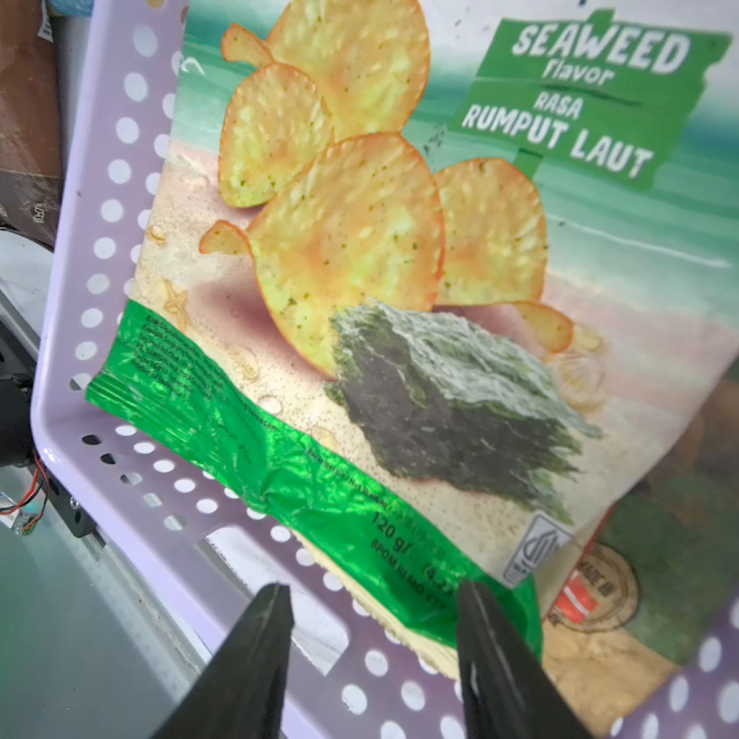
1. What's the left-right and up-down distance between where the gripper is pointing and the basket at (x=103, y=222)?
Left by 11.8 centimeters, then up by 6.1 centimeters.
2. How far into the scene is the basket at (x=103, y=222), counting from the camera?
17.8 centimeters.
